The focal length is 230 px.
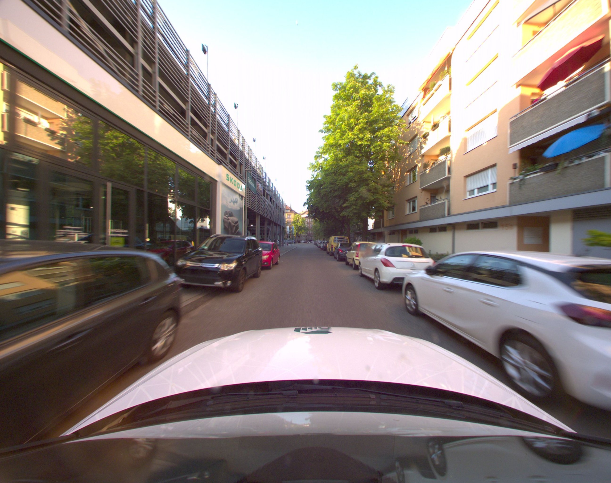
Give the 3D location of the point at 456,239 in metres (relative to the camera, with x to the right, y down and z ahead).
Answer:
(9.47, -0.05, 14.78)

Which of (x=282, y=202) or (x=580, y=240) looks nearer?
(x=580, y=240)

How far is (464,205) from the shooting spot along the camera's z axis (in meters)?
13.9

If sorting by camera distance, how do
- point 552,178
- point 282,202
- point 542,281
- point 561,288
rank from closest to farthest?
point 561,288 < point 542,281 < point 552,178 < point 282,202

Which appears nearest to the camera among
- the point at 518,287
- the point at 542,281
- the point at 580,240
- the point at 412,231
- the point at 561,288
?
the point at 561,288

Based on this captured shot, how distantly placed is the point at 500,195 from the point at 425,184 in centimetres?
702

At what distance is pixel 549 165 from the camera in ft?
28.0

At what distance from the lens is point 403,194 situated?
2292 cm

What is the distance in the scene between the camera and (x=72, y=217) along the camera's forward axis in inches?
777

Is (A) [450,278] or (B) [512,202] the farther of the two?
(B) [512,202]

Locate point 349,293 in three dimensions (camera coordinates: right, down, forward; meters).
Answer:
(1.11, 1.48, 6.45)

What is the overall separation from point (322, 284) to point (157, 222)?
3083cm

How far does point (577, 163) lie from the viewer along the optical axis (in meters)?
7.75

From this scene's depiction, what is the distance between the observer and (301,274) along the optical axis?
9.98 meters

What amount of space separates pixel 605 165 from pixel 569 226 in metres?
2.28

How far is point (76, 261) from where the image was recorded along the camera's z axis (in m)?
1.98

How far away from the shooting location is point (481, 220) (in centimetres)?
1270

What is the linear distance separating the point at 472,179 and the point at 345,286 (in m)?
11.6

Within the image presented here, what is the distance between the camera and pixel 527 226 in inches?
414

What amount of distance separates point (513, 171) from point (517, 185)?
3.45 feet

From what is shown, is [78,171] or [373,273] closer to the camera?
[78,171]

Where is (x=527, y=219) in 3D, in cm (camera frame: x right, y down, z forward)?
(1002, -92, 1053)

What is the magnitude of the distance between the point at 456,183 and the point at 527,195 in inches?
215
